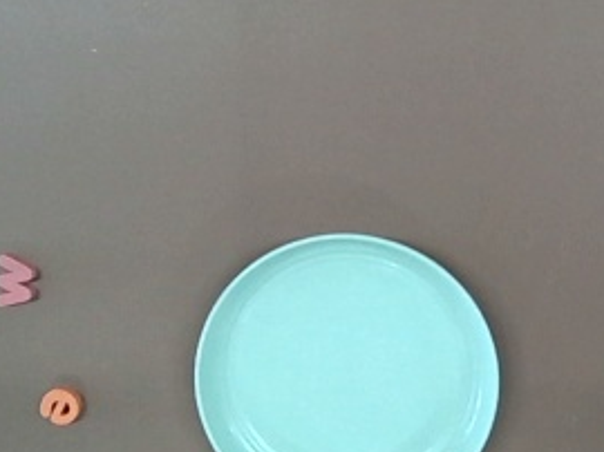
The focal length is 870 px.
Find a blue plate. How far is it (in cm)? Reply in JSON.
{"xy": [347, 365], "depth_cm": 58.2}
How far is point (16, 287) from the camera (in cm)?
58.1
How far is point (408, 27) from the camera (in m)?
0.548
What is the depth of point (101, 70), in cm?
55.7
